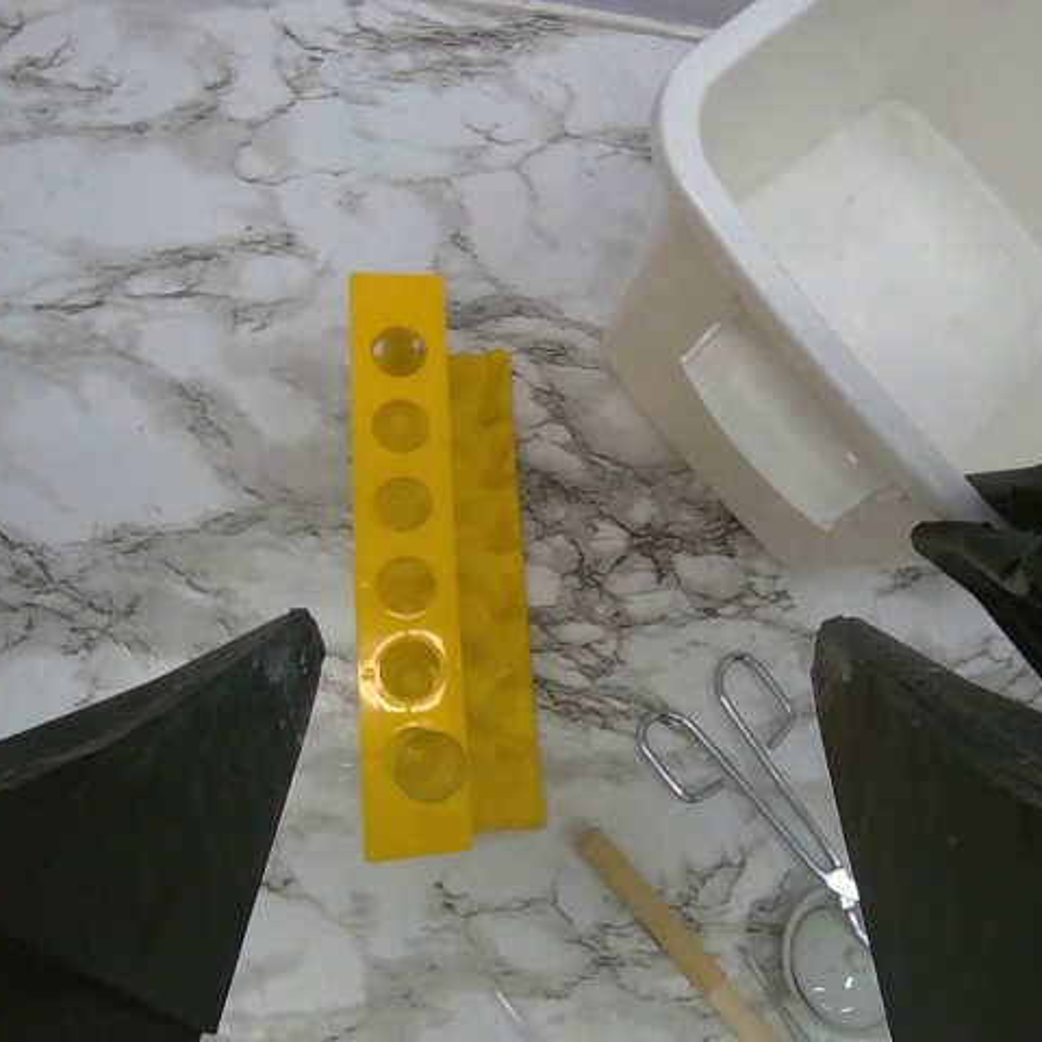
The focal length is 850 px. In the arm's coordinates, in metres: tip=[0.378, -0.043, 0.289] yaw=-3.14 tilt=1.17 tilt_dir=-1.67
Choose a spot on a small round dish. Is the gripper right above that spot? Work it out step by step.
Small round dish: pixel (828, 967)
Spot straight below the gripper: (466, 725)
Error right in the image ≈ 0.167 m
Error up in the image ≈ -0.107 m
Image right, in the arm's axes = (cos(yaw), sin(yaw)) = (cos(-3.14), sin(-3.14)) = (-1.000, -0.002)
Image up, in the arm's axes = (-sin(yaw), cos(yaw)) = (0.002, -1.000)
Move = error right × image right + error up × image up = 0.167 × (-1.000, -0.002) + (-0.107) × (0.002, -1.000) = (-0.167, 0.107) m
Goal = tip + move = (0.378, -0.043) + (-0.167, 0.107) = (0.211, 0.064) m
Distance to move = √((-0.167)² + 0.107²) = 0.198 m
Lined up (within 0.02 m)? 0.198 ≥ 0.02, so no
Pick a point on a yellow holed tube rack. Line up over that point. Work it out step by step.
Yellow holed tube rack: pixel (448, 706)
Spot straight below the gripper: (466, 725)
Error right in the image ≈ -0.012 m
Error up in the image ≈ 0.002 m
Image right, in the arm's axes = (cos(yaw), sin(yaw)) = (cos(-3.14), sin(-3.14)) = (-1.000, -0.002)
Image up, in the arm's axes = (-sin(yaw), cos(yaw)) = (0.002, -1.000)
Move = error right × image right + error up × image up = -0.012 × (-1.000, -0.002) + 0.002 × (0.002, -1.000) = (0.012, -0.002) m
Goal = tip + move = (0.378, -0.043) + (0.012, -0.002) = (0.390, -0.045) m
Distance to move = √(0.012² + (-0.002)²) = 0.012 m
Lined up already (within 0.02 m)? 0.012 < 0.02, so yes
